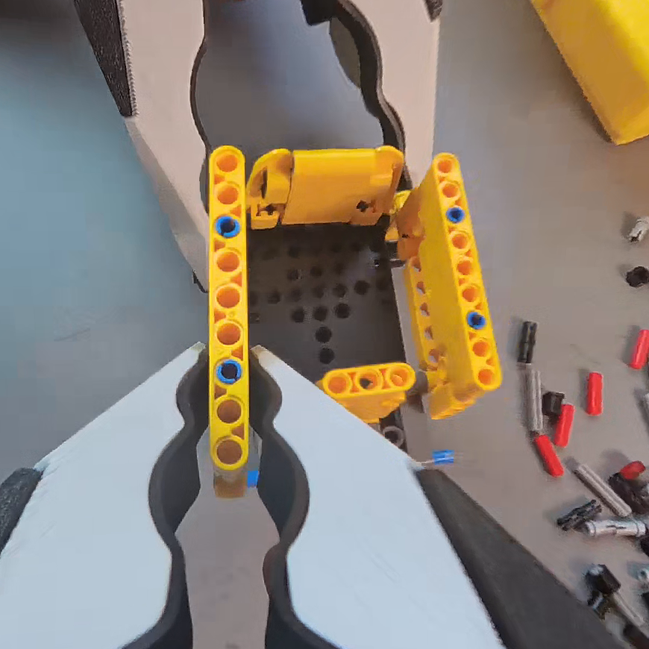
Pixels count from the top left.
- Checking: how far is the spot at column 232, row 384 from my camera right now?
- I'd say 11.9 cm.
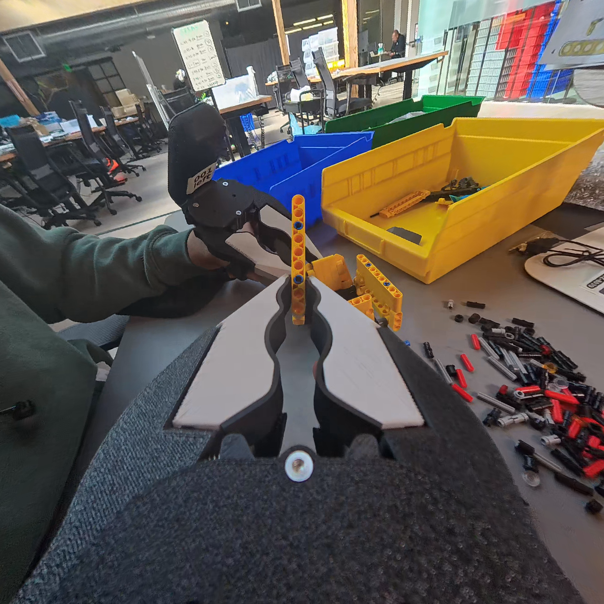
- Checking: how far is the spot at column 28, row 278 from my camera right now?
- I'd say 31.1 cm.
